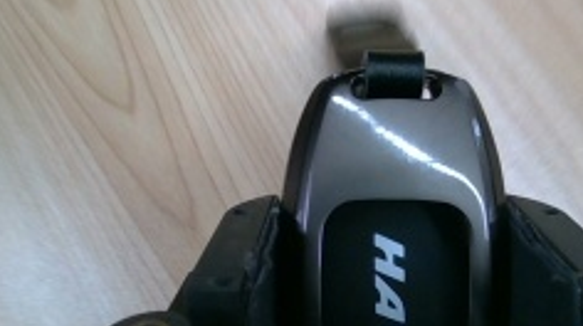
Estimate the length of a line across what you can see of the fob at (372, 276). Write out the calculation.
Physical size ≈ 3.3 cm
Opposite edges: (285, 276), (497, 276)
Size in pixels = 497 − 285 = 212 px
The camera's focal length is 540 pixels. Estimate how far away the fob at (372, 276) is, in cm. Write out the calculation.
Depth = focal length × physical size ÷ size in pixels = 540 × 3.3 ÷ 212 = 8.4 cm
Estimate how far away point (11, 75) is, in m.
0.16
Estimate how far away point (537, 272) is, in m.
0.08
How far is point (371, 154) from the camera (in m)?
0.08
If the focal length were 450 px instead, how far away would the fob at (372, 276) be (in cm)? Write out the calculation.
Depth = focal length × physical size ÷ size in pixels = 450 × 3.3 ÷ 212 = 7.0 cm
